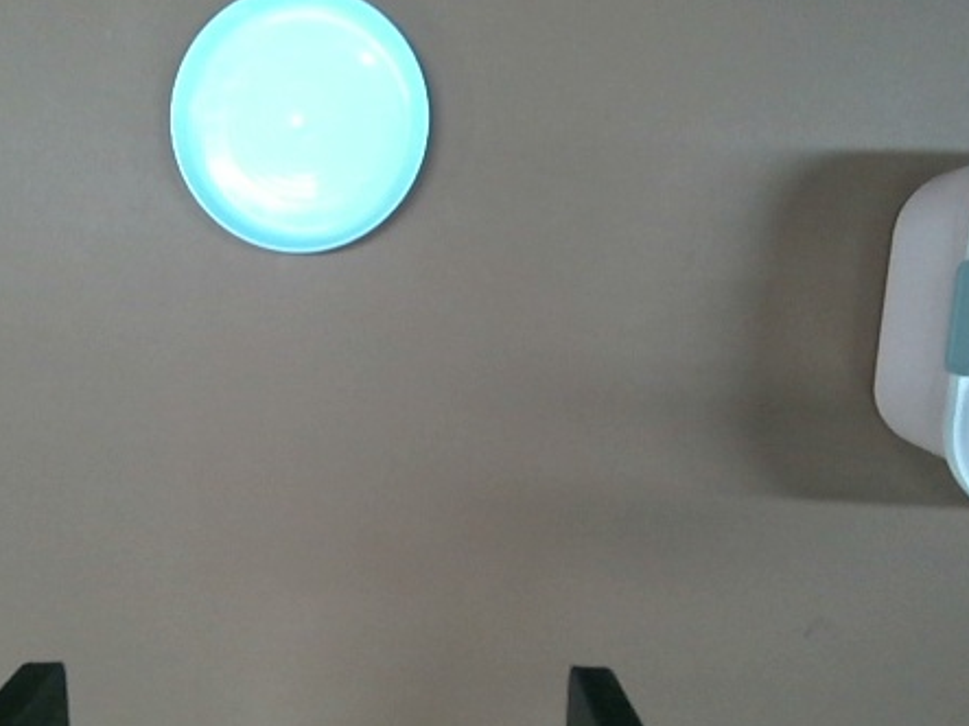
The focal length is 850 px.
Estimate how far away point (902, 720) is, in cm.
66.6
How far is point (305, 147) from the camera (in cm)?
61.9
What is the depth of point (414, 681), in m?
0.682
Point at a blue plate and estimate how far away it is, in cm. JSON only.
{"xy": [300, 121], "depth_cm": 61.7}
